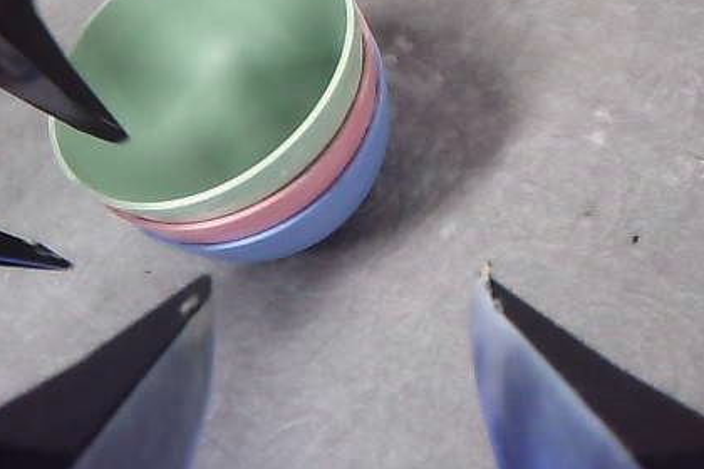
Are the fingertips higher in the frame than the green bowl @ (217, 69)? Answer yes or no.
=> No.
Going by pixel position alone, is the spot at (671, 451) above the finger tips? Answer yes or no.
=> No.
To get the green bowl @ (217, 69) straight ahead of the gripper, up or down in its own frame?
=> Move the gripper down.
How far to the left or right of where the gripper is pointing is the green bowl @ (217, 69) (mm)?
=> Something like 69 mm left.
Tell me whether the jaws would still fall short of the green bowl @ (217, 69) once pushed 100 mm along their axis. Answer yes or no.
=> yes
